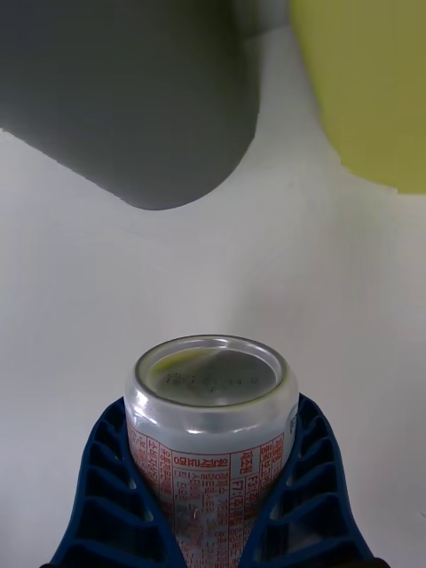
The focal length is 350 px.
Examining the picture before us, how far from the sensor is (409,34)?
0.120 m

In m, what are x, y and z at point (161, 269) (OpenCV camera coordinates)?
(-0.039, -0.014, 0.283)

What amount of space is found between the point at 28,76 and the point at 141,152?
0.077 metres

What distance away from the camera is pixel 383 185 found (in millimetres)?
229

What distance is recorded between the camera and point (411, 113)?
161 mm

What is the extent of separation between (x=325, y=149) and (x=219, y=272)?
0.384 ft

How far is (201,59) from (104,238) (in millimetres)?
173

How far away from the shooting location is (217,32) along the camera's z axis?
0.655ft

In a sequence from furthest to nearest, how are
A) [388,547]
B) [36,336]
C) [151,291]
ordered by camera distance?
[36,336]
[151,291]
[388,547]

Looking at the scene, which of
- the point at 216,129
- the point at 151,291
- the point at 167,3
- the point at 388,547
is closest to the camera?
the point at 167,3

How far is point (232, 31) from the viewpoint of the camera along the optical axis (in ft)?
0.729

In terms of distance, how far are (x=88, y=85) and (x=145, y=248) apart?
0.145m

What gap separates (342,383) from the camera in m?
0.212

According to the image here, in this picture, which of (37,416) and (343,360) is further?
(37,416)

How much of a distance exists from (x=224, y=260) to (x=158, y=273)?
0.057m

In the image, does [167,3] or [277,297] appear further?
[277,297]

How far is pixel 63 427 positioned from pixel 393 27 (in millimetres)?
322

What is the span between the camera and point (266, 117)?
277 mm

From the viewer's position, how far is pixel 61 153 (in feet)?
0.694

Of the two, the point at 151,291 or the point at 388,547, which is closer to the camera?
the point at 388,547

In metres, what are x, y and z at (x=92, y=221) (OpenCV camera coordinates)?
(-0.109, -0.061, 0.325)

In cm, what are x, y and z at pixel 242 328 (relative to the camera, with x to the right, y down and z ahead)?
(2.3, 2.9, 24.4)

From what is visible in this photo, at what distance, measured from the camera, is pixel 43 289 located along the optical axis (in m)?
0.330
